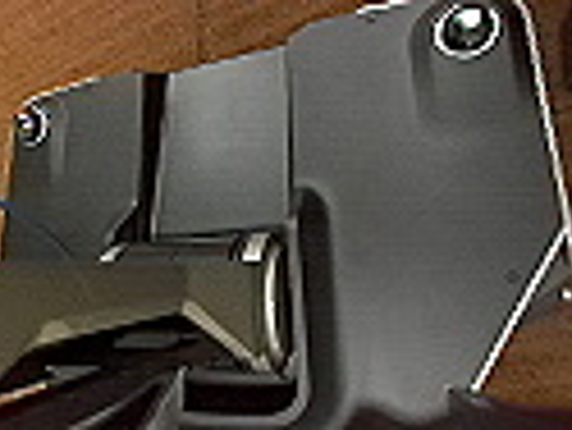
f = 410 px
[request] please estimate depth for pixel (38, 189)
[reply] 0.527 m from the camera.
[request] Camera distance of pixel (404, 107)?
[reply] Roughly 0.414 m.
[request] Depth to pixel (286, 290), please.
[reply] About 0.355 m.
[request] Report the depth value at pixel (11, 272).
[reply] 0.139 m or so.
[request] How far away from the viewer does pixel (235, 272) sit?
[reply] Estimated at 0.305 m.
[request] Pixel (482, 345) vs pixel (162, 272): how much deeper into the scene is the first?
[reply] My estimate is 0.132 m.
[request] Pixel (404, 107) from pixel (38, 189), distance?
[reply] They're about 0.465 m apart.
